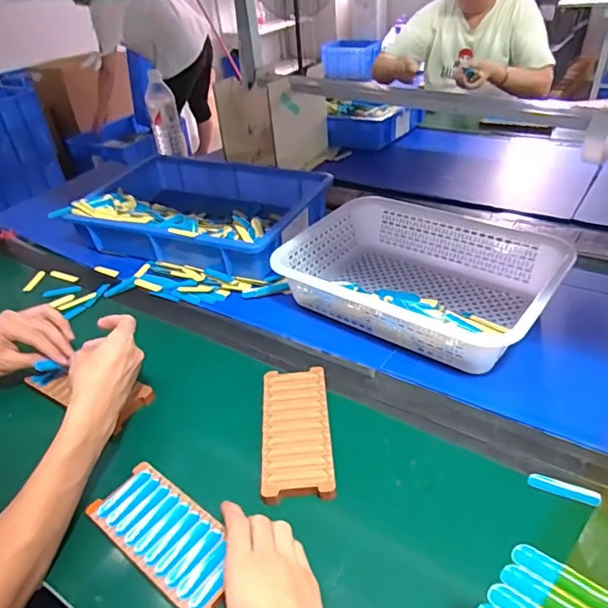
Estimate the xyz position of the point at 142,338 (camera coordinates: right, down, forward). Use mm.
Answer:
(-208, 45, 646)

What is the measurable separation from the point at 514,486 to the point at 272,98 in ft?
2.823

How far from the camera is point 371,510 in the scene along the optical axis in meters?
0.485

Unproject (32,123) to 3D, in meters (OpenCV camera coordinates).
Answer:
(-1.265, -0.836, 2.389)

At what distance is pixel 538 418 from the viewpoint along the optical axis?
1.818ft

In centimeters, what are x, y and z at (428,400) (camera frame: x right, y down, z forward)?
(14.5, 11.4, 58.7)

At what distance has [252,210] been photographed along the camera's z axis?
39.89 inches

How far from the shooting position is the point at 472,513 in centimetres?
47.2

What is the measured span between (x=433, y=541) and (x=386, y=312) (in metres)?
0.287

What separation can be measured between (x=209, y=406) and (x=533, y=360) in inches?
15.83

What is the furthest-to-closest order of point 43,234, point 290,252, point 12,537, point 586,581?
point 43,234 > point 290,252 > point 12,537 > point 586,581

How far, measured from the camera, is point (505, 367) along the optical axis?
618 mm

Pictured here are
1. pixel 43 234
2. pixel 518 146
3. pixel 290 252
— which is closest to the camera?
pixel 290 252

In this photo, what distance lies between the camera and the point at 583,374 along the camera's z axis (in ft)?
1.940

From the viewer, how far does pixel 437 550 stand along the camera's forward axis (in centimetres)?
45.3

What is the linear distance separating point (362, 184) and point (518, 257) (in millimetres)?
519

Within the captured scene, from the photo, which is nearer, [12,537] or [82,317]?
[12,537]

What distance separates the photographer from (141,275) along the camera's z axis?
868 mm

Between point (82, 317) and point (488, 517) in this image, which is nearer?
point (488, 517)

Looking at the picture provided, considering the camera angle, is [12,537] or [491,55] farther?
[491,55]

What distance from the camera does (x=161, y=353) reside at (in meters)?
0.643

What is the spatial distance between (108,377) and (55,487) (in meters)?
0.118

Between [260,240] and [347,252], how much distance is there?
156mm
